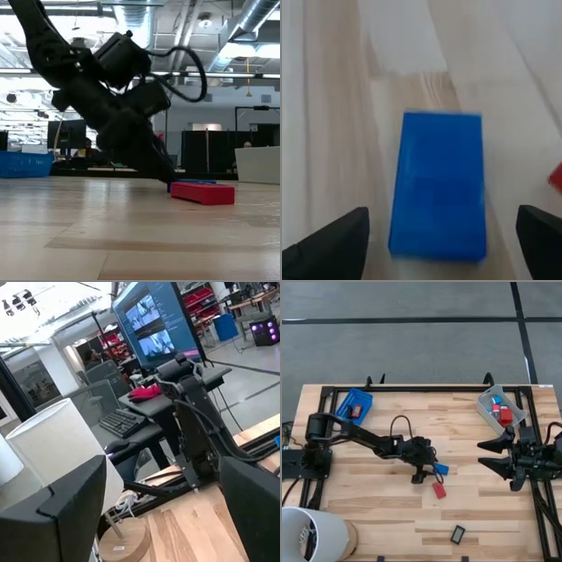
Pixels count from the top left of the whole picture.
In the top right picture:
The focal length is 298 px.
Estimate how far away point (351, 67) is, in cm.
16.6
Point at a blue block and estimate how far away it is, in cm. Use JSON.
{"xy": [437, 183], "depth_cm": 11.4}
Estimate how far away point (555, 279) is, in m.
0.082
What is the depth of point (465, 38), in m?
0.178
